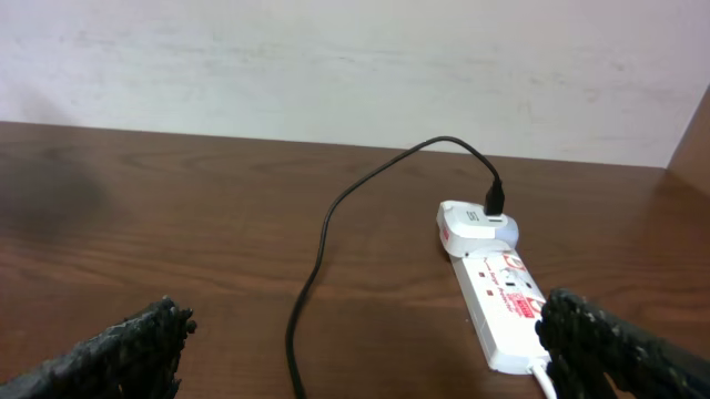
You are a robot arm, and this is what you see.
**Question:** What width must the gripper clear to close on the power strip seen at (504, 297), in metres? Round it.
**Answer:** Somewhere near 0.06m.

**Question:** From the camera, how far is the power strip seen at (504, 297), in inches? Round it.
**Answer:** 12in.

